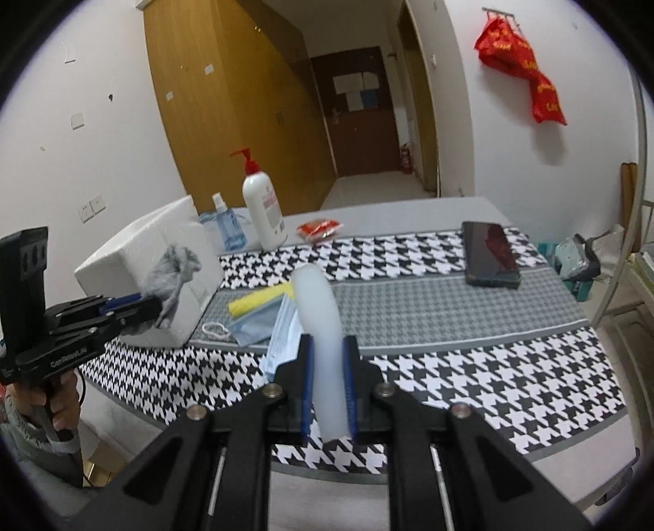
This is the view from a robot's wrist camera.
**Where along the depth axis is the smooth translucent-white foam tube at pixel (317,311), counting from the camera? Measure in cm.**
12.8 centimetres or so.

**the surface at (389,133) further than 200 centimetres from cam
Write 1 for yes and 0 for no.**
1

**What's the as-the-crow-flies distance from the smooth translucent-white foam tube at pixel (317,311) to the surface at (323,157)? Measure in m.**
3.446 metres or so.

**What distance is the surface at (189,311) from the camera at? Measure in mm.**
Looks like 318 millimetres.

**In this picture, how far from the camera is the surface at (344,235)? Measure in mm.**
I'd estimate 456 millimetres.

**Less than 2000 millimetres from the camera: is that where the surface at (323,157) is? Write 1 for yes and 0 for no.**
0

